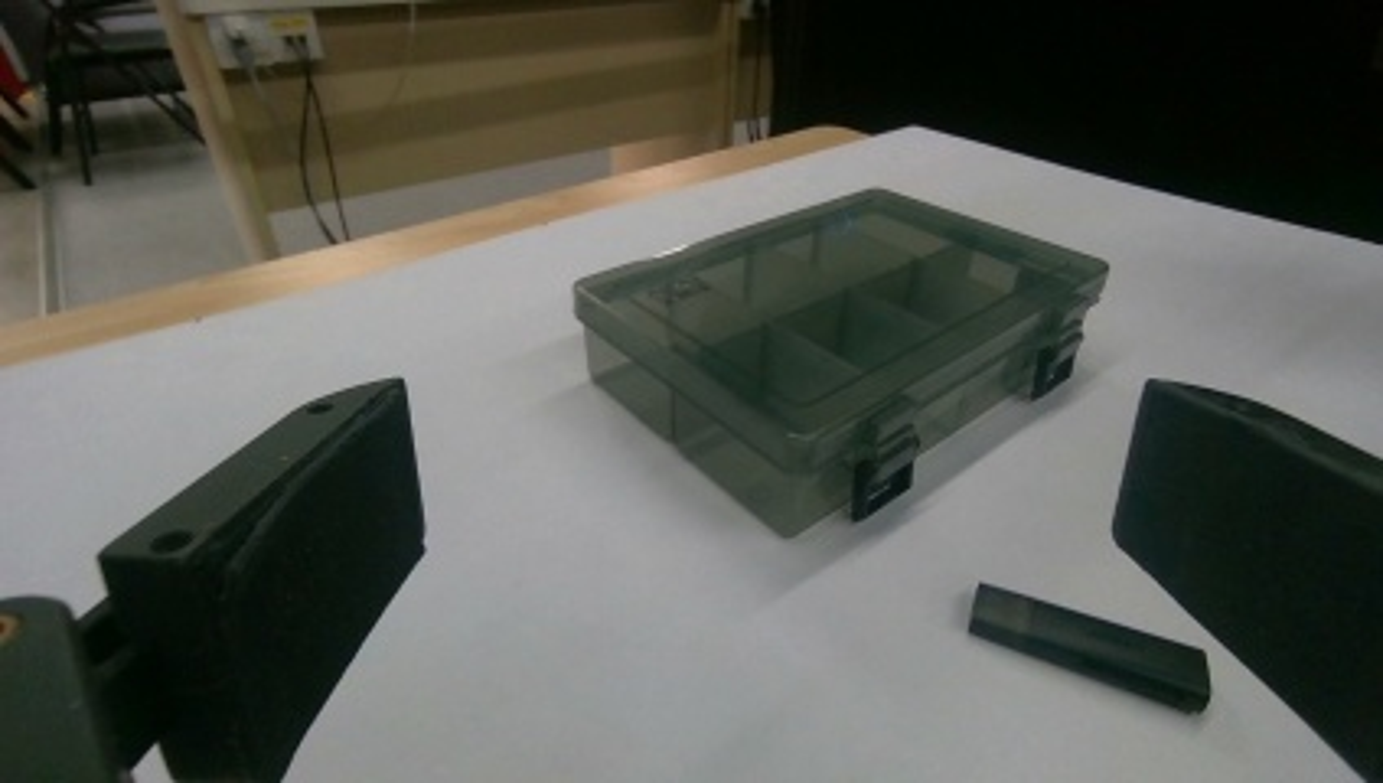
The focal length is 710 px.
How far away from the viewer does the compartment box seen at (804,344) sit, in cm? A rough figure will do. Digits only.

26

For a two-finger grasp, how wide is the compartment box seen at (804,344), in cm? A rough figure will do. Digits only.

21

